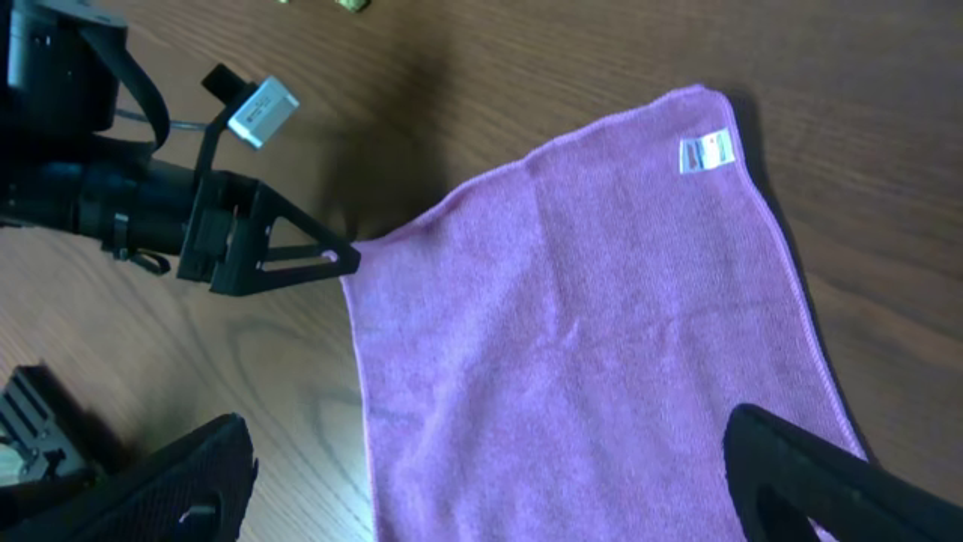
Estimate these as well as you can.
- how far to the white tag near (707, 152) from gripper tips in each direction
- 148 mm to the right, 9 mm up and 248 mm forward
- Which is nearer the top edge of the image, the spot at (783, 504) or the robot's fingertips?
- the robot's fingertips
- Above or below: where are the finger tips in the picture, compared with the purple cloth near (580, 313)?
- below
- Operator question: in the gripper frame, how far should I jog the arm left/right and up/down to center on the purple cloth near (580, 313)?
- 67 mm to the right and 92 mm down
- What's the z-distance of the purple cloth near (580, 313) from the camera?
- 327 mm
